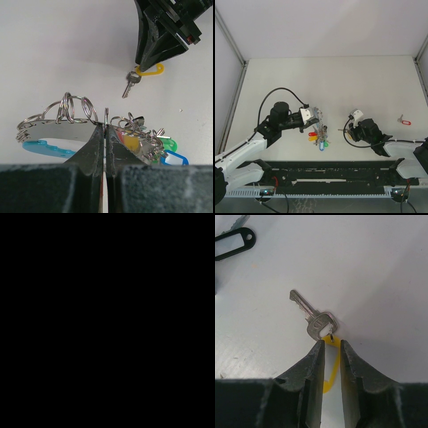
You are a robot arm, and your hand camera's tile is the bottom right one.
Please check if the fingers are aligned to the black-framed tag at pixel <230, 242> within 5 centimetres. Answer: no
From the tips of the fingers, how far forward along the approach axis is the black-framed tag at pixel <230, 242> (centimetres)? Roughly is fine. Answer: 9 centimetres
